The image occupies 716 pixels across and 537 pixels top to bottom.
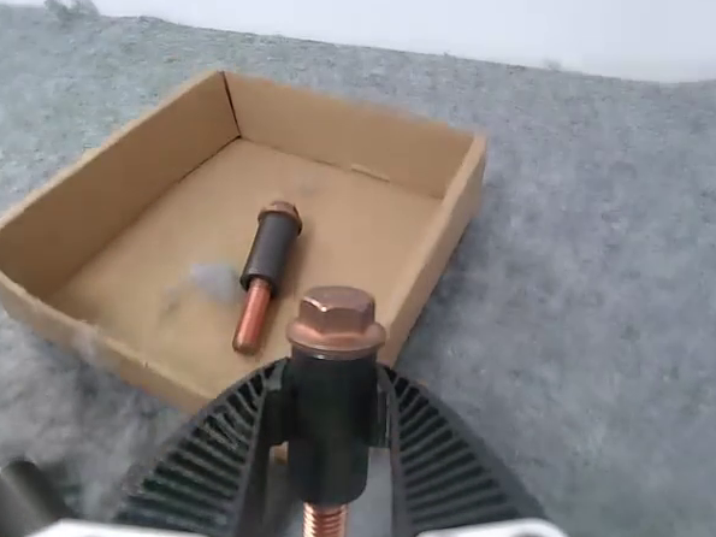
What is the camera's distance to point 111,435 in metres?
0.196

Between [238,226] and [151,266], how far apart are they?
4.3 cm

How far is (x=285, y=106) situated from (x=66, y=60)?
193 millimetres

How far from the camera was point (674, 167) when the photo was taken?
0.275 metres

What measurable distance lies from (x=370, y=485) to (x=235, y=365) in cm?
6.8

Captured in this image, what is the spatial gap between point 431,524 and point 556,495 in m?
0.122

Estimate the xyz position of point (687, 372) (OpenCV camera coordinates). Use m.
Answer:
(0.124, 0.039, 0.204)

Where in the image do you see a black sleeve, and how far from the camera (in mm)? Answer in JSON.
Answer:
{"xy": [327, 425], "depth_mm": 110}

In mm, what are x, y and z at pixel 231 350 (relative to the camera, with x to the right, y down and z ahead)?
(-50, 32, 215)

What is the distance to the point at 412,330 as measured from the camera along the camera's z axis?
21.9 centimetres

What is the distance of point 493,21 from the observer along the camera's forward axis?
1.094 feet

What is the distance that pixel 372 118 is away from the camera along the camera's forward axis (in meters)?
0.254

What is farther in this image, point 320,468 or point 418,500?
point 320,468

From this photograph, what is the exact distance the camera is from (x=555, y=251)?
0.243 meters

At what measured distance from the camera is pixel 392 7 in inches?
13.54

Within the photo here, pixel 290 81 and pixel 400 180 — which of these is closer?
pixel 400 180

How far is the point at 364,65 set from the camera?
1.142ft

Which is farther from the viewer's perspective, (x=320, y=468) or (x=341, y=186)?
(x=341, y=186)
